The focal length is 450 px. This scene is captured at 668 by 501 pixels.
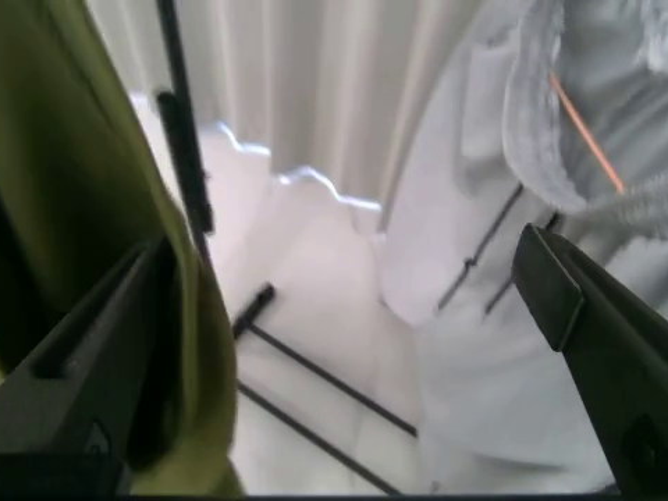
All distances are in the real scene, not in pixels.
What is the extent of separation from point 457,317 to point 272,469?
0.72m

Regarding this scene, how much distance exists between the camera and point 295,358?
116.5cm

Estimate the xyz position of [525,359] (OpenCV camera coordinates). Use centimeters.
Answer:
(15.7, 9.0, 37.4)

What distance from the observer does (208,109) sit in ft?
5.19

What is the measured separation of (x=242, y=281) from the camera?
1290 mm

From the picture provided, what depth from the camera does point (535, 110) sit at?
0.35m

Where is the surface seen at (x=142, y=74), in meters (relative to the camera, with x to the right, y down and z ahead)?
(-0.680, -0.626, 1.550)

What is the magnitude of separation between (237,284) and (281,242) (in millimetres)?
200

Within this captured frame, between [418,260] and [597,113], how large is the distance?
293mm

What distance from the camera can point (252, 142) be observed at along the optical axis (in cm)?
158.5

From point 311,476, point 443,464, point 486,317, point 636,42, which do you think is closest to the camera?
point 636,42

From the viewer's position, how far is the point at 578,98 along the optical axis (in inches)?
14.10

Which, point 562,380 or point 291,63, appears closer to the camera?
point 562,380

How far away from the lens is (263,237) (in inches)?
55.08

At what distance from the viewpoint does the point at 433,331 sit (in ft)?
1.74

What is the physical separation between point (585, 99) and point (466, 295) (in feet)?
0.68

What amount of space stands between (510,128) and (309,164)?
48.98 inches

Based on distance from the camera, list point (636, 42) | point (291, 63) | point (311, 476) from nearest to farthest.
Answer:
point (636, 42) < point (311, 476) < point (291, 63)

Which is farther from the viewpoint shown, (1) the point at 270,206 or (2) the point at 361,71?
(1) the point at 270,206

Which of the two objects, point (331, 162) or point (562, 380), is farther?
point (331, 162)

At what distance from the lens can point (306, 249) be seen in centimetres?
138.5

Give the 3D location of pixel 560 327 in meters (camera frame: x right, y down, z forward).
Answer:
(0.060, 0.020, 0.122)

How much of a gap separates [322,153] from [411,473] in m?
0.98
